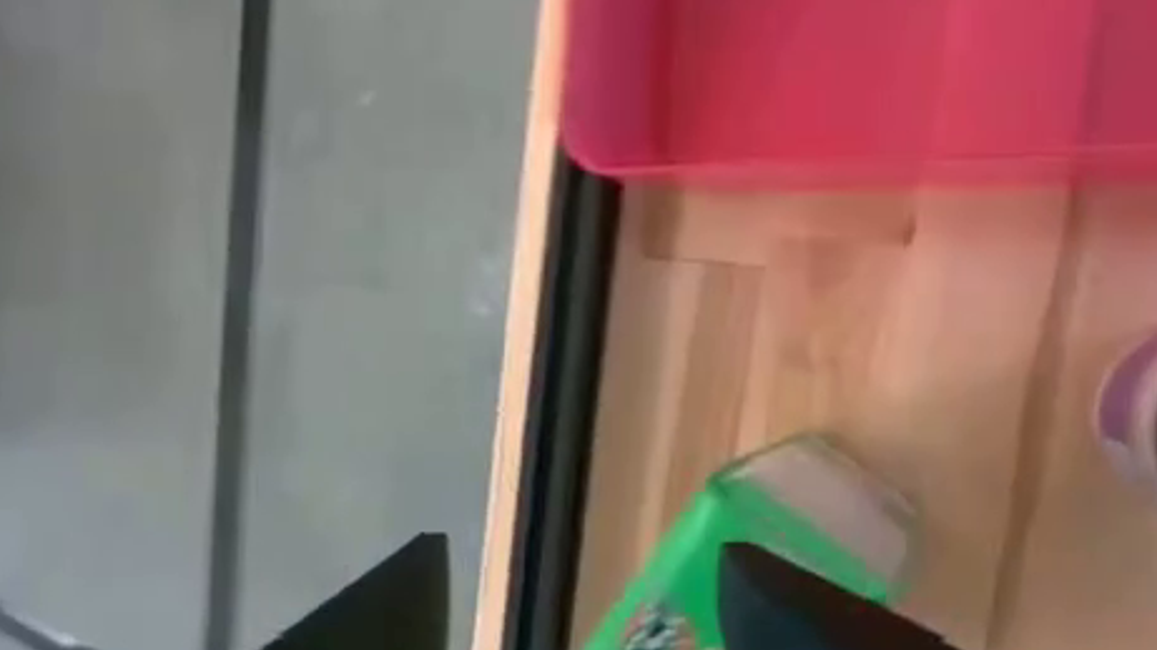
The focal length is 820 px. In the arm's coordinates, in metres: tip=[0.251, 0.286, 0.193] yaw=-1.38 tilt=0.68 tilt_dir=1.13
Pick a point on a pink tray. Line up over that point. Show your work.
Pink tray: at (796, 79)
Spot straight below the gripper: (725, 537)
Error right in the picture ≈ -0.011 m, after correcting for the viewing angle (in raw pixels, the point is right of the landing spot)
Error up in the picture ≈ 0.136 m
Picture right, in the arm's axes = (cos(yaw), sin(yaw)) = (cos(-1.38), sin(-1.38)) = (0.190, -0.982)
Picture up, in the arm's axes = (-sin(yaw), cos(yaw)) = (0.982, 0.190)
Move = error right × picture right + error up × picture up = -0.011 × (0.190, -0.982) + 0.136 × (0.982, 0.190) = (0.131, 0.037) m
Target = tip + move = (0.251, 0.286) + (0.131, 0.037) = (0.382, 0.323) m
Distance to move = √(0.131² + 0.037²) = 0.136 m
Lined up before moving (within 0.02 m)? 0.136 ≥ 0.02, so no
